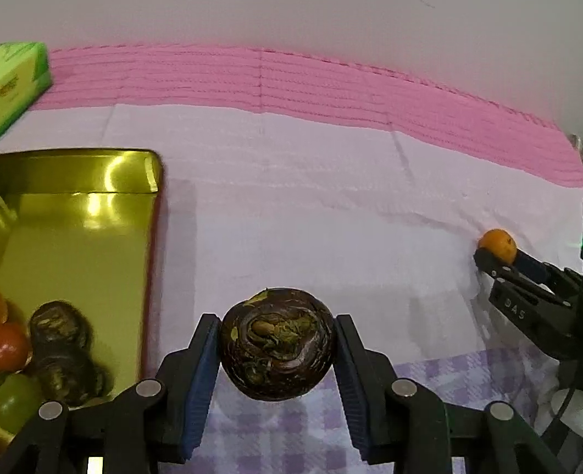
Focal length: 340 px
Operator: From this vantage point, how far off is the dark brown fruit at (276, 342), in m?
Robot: About 0.098m.
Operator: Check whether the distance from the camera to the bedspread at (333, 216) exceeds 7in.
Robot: yes
